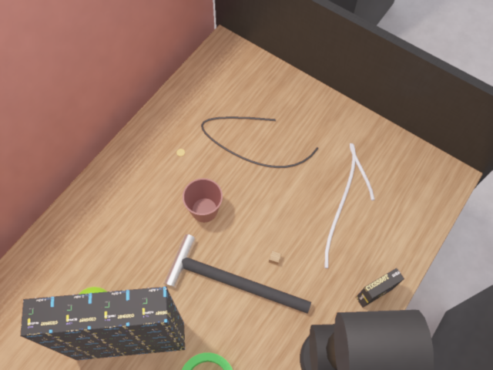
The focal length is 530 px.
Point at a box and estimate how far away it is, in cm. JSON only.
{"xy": [379, 287], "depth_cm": 99.3}
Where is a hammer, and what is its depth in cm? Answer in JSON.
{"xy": [227, 278], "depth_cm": 106.1}
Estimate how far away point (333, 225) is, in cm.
113.1
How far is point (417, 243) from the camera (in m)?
1.124
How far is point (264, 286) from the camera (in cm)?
105.7
